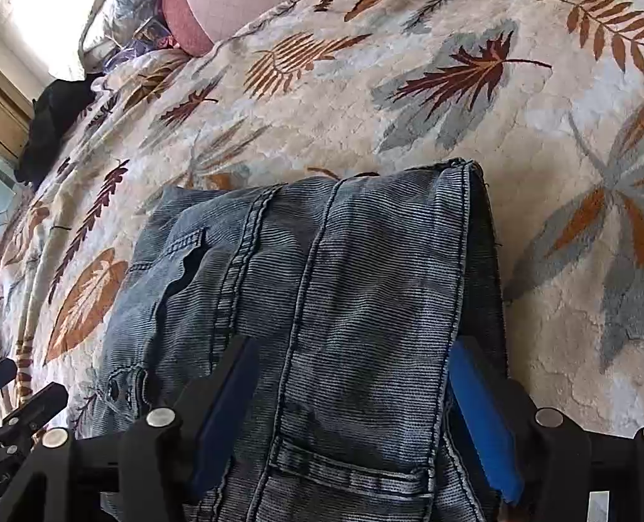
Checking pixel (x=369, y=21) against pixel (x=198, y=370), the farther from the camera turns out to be pixel (x=369, y=21).
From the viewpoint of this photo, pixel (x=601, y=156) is 17.1 centimeters away.
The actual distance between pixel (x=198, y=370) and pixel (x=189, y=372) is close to 0.6 centimeters.
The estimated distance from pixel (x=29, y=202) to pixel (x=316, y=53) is 76.1 centimeters.
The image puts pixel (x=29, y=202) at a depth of 70.4 centimeters.
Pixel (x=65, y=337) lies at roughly 32.7 centimeters from the camera.
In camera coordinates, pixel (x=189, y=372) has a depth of 16.5 centimeters.
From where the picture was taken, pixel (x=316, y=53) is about 38.0 centimeters away.
